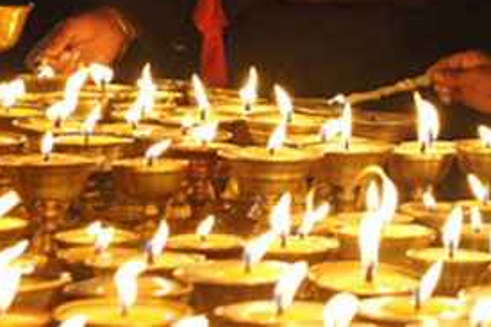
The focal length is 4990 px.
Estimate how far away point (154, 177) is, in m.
4.21
